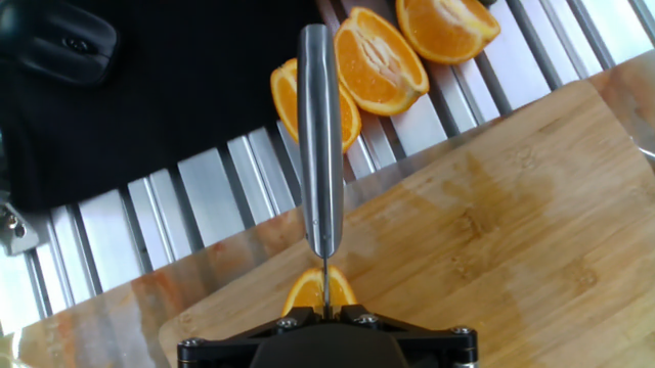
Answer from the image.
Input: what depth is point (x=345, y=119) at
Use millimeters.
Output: 318
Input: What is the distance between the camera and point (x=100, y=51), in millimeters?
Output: 343
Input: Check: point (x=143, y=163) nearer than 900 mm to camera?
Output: yes
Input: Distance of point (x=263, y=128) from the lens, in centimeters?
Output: 34.5
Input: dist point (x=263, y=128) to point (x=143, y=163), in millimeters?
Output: 93
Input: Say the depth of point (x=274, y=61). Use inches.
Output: 13.8
